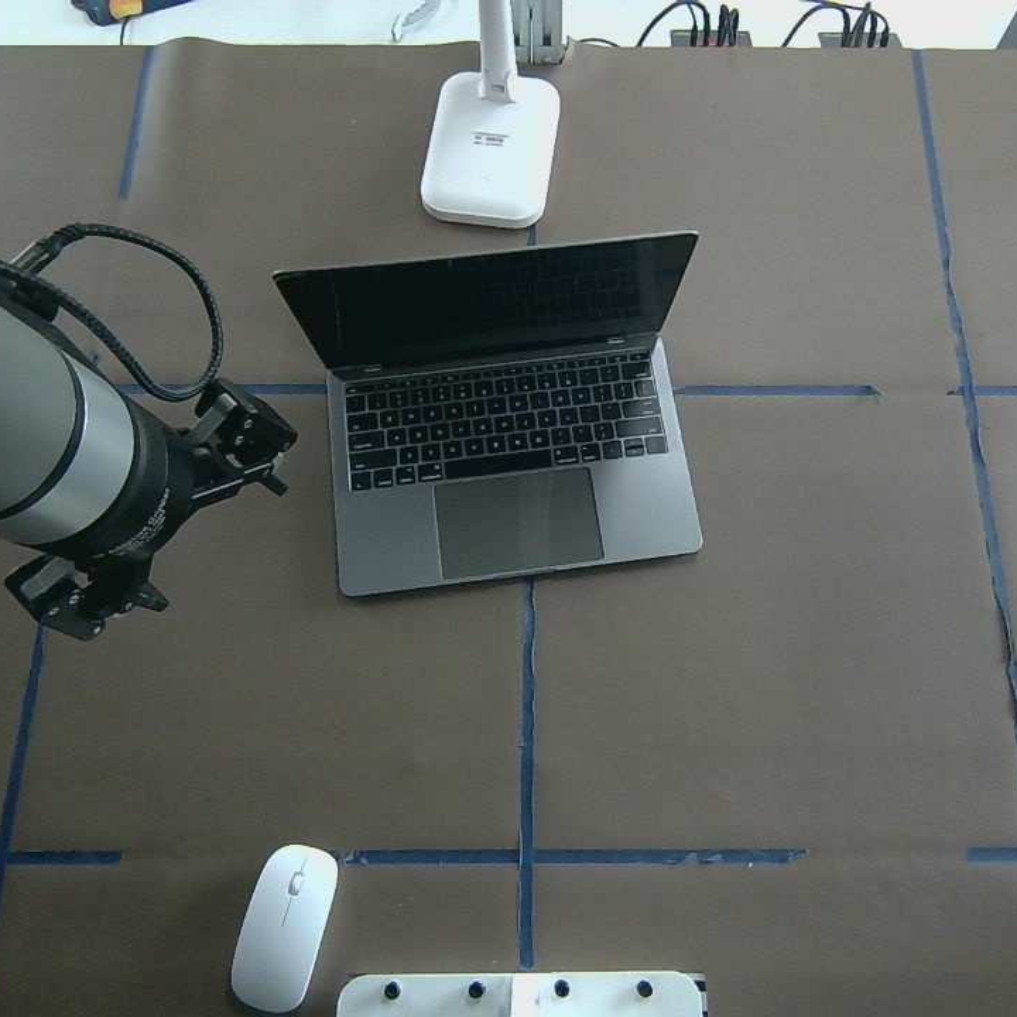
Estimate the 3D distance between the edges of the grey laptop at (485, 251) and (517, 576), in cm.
30.5
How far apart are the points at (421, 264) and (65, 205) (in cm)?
36.9
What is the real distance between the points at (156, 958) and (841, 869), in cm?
51.7
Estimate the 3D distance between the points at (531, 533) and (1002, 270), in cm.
52.3
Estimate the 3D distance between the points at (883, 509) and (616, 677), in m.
0.278
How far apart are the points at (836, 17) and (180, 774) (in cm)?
104.9
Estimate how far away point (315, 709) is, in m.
0.795
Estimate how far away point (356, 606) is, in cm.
82.5
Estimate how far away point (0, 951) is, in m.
0.731
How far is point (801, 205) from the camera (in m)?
0.976
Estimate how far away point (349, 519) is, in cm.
84.8
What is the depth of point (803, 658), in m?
0.816
